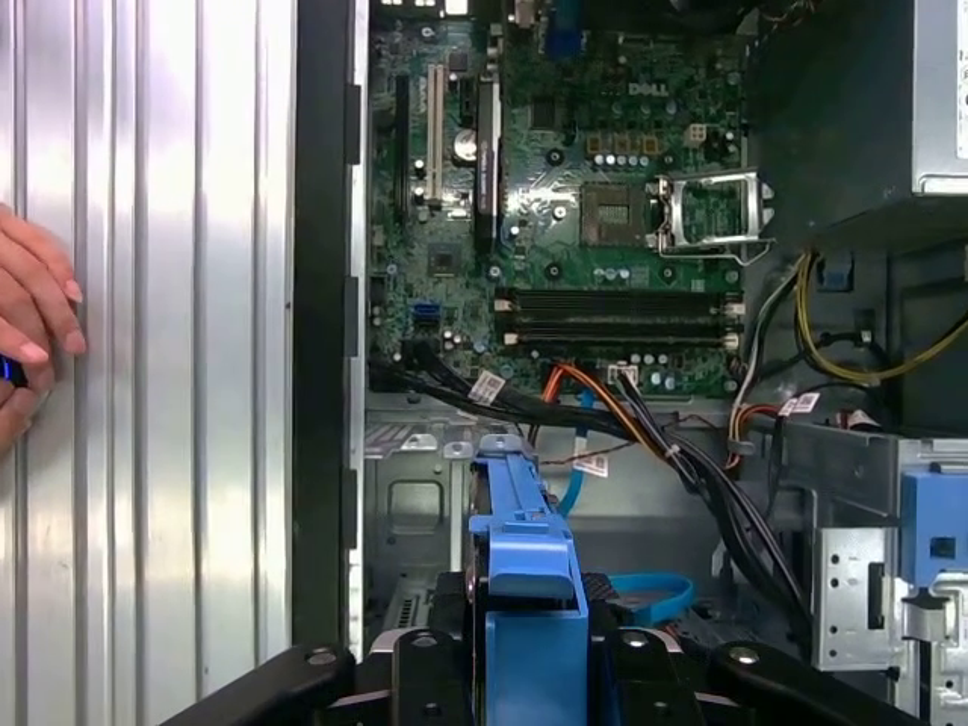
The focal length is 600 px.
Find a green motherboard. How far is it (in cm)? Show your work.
Location: (525, 286)
Edges: (552, 359), (559, 57)
Apparent span = √((559 − 552)² + (359 − 57)²) = 302 px
Real span ≈ 20.0 cm
Distance from the camera = focal length × real span / apparent span = 600 × 20.0 / 302 = 39.7 cm
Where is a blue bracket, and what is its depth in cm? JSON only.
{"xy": [536, 676], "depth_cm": 11.8}
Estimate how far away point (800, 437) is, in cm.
32.4
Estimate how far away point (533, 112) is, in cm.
39.1
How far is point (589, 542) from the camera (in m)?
0.41
